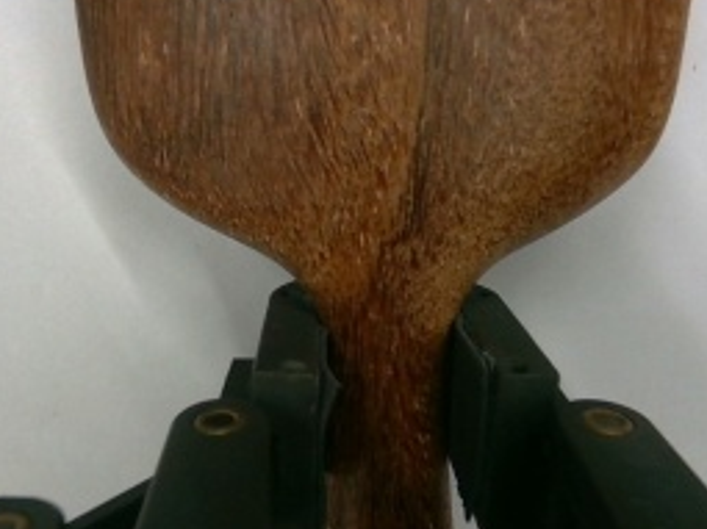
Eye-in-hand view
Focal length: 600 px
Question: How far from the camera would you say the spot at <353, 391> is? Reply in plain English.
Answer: The spot at <353, 391> has a depth from the camera of 7.4 cm.

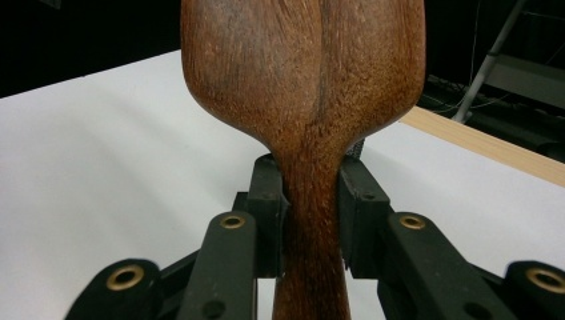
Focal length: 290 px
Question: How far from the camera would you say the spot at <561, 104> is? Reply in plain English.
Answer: The spot at <561, 104> has a depth from the camera of 128.8 cm.

